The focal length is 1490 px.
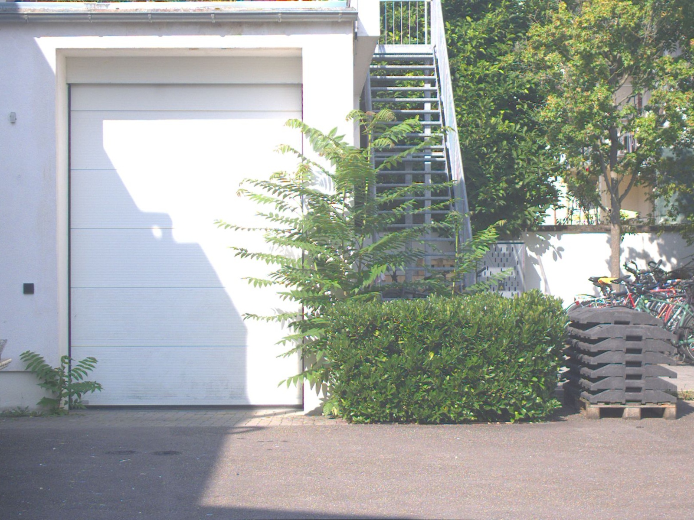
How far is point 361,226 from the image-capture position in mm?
14269

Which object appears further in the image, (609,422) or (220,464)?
(609,422)

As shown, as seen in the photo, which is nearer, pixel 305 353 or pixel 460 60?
pixel 305 353

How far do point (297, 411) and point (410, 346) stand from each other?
291cm

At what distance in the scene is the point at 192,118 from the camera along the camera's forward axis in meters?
15.5

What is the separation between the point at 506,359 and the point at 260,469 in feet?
10.6

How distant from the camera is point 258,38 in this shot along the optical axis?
14.8 m

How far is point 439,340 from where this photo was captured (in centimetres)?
1275

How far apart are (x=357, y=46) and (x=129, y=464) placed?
19.4 feet

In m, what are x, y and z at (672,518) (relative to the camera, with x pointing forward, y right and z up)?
(8.58, 1.88, -1.48)

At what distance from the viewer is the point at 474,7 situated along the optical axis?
88.7 ft

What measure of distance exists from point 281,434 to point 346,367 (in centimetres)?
107

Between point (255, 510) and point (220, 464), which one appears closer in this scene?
point (255, 510)

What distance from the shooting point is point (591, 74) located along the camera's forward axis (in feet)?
67.9

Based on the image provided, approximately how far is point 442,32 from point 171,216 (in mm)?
11529

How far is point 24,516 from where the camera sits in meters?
8.36

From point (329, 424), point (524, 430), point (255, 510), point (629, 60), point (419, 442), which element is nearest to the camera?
point (255, 510)

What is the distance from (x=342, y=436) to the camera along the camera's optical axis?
12075mm

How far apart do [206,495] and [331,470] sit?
1.34 metres

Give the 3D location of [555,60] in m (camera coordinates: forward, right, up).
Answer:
(21.92, 3.08, 2.93)

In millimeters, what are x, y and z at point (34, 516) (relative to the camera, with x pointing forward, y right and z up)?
(8364, -1754, -1432)

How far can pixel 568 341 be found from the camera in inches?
519

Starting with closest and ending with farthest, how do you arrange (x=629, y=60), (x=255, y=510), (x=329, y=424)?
1. (x=255, y=510)
2. (x=329, y=424)
3. (x=629, y=60)
